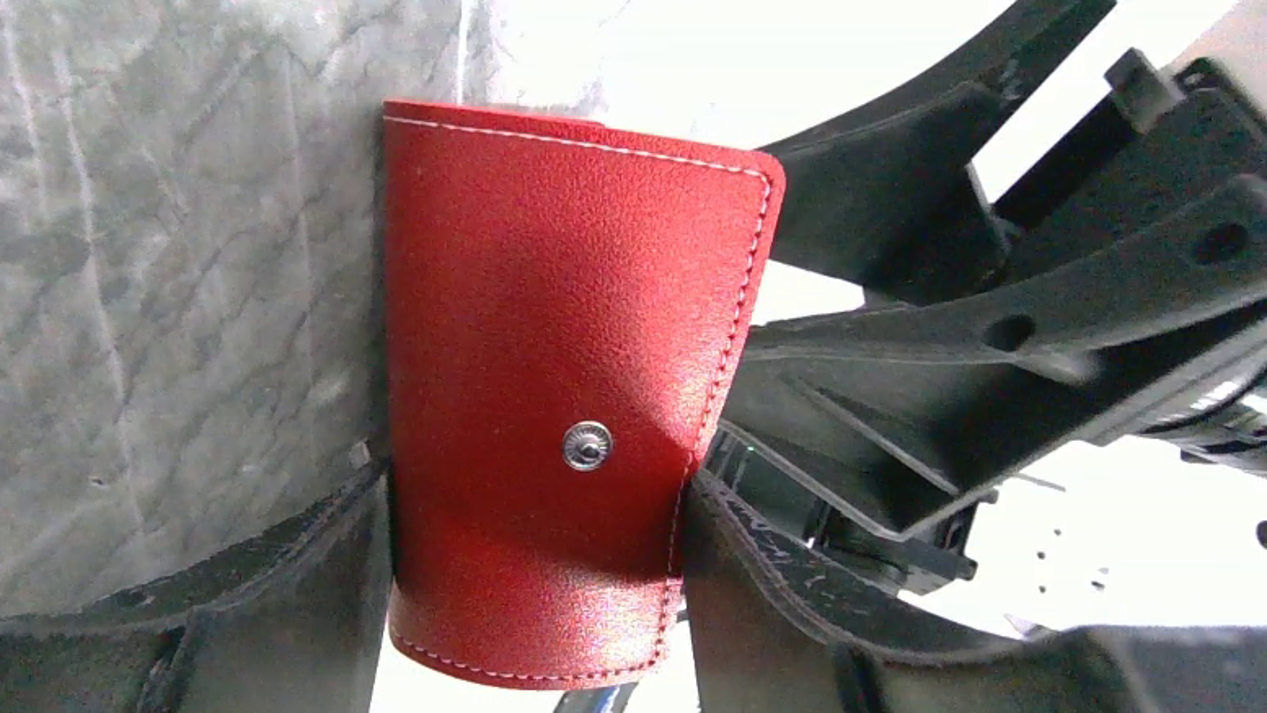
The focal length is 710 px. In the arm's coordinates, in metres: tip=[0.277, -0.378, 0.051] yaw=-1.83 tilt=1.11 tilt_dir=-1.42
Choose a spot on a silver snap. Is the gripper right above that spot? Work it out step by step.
Silver snap: at (587, 442)
Going straight down, the gripper lands at: (545, 477)
Error right in the picture ≈ -0.010 m (measured parallel to the ground, though from here the point appears right of the landing spot)
Error up in the picture ≈ 0.019 m
Picture right, in the arm's axes = (cos(yaw), sin(yaw)) = (cos(-1.83), sin(-1.83)) = (-0.256, -0.967)
Picture up, in the arm's axes = (-sin(yaw), cos(yaw)) = (0.967, -0.256)
Move = error right · picture right + error up · picture up = -0.010 · (-0.256, -0.967) + 0.019 · (0.967, -0.256) = (0.021, 0.005) m
Goal = tip + move = (0.277, -0.378) + (0.021, 0.005) = (0.298, -0.373) m
Distance to move = √(0.021² + 0.005²) = 0.022 m
Lined up (within 0.02 m)? 0.022 ≥ 0.02, so no
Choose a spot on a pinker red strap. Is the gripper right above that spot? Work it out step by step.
Pinker red strap: at (582, 230)
Going straight down, the gripper lands at: (545, 477)
Error right in the picture ≈ -0.006 m (measured parallel to the ground, though from here the point appears right of the landing spot)
Error up in the picture ≈ 0.056 m
Picture right, in the arm's axes = (cos(yaw), sin(yaw)) = (cos(-1.83), sin(-1.83)) = (-0.256, -0.967)
Picture up, in the arm's axes = (-sin(yaw), cos(yaw)) = (0.967, -0.256)
Move = error right · picture right + error up · picture up = -0.006 · (-0.256, -0.967) + 0.056 · (0.967, -0.256) = (0.056, -0.009) m
Goal = tip + move = (0.277, -0.378) + (0.056, -0.009) = (0.333, -0.387) m
Distance to move = √(0.056² + (-0.009)²) = 0.057 m
Lined up (within 0.02 m)? 0.057 ≥ 0.02, so no
